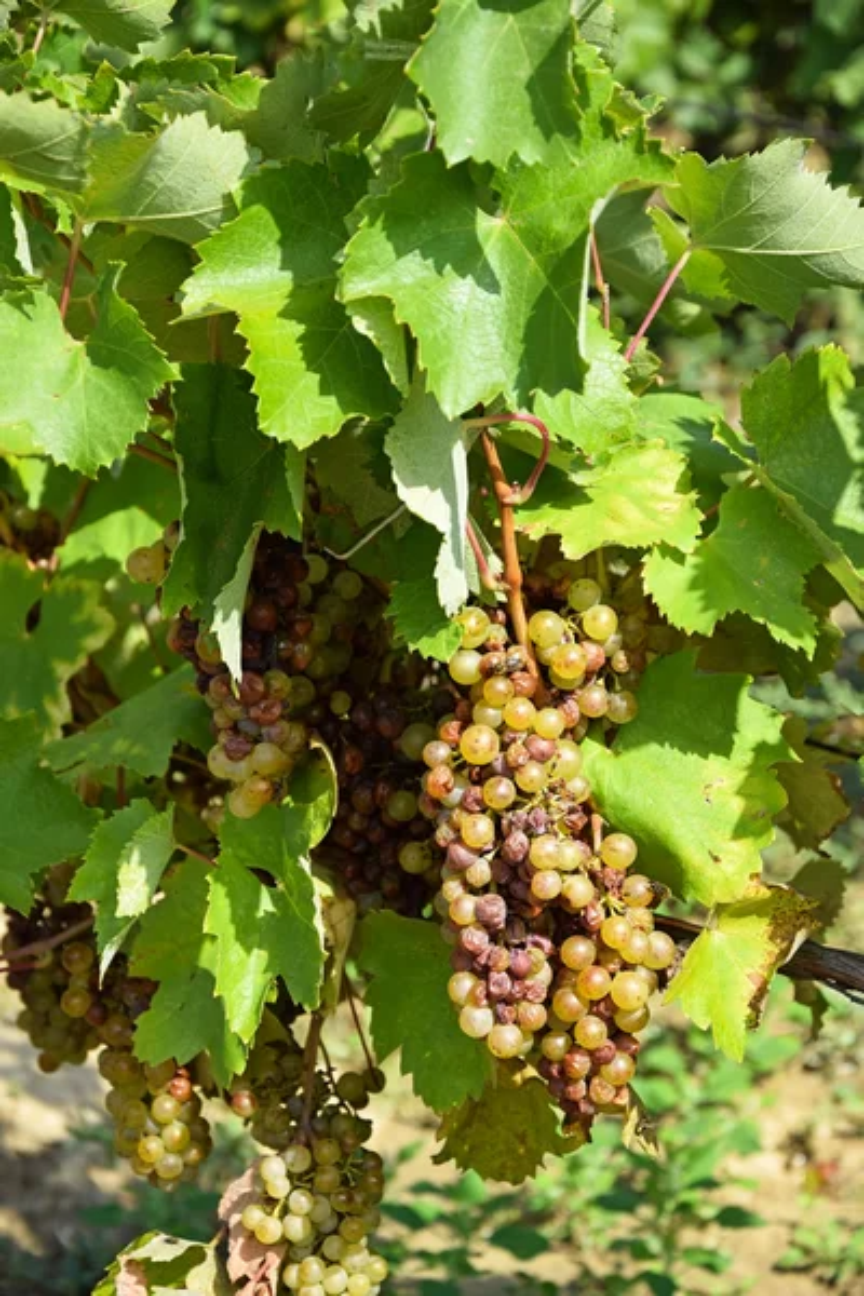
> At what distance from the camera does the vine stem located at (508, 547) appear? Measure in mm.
975 millimeters
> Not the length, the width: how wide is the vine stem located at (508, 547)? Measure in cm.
0.6 centimeters
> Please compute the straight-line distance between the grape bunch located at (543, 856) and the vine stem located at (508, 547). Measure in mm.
125 millimeters
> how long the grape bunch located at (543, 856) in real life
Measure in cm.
20.5 centimeters
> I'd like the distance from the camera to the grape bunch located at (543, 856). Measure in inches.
37.3 inches
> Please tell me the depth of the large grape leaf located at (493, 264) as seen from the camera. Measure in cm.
91.9 centimeters
